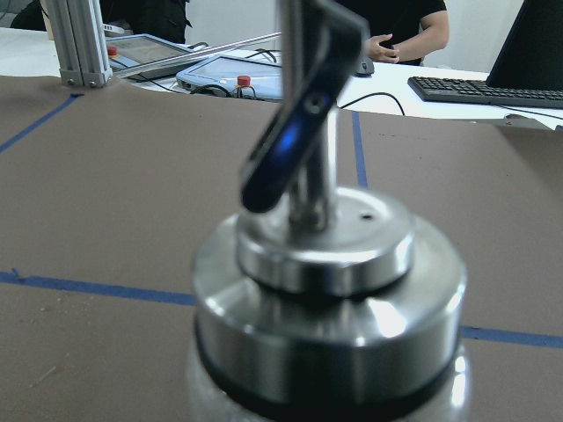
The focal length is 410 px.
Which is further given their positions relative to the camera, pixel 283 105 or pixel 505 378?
pixel 505 378

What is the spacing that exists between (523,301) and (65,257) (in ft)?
1.177

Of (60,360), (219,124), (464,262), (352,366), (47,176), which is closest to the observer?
(352,366)

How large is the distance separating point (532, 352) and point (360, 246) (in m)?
0.223

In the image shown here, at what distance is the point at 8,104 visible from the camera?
0.543 metres

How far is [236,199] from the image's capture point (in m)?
0.401

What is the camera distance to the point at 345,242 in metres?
0.132

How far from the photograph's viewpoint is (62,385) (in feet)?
0.766

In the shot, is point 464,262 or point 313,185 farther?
point 464,262

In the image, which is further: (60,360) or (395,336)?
(60,360)

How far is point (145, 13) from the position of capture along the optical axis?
4.550 ft

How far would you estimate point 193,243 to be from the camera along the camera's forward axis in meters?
0.343

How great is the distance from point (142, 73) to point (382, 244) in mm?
927

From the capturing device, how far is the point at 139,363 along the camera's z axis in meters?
0.249

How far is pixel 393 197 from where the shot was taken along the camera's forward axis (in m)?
0.425

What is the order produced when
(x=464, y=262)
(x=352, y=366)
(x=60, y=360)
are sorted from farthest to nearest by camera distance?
(x=464, y=262) > (x=60, y=360) > (x=352, y=366)

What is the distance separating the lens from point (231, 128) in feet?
1.753

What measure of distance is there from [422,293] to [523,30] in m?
0.608

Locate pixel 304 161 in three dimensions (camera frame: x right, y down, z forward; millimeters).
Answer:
(7, -15, 127)

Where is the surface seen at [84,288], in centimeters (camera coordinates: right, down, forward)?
(-14.3, 5.7, 29.3)

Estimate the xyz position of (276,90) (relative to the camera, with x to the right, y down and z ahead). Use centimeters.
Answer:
(-1.3, -25.7, 87.4)

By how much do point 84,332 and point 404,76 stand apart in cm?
106.7

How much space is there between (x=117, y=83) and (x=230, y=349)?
1.936 ft
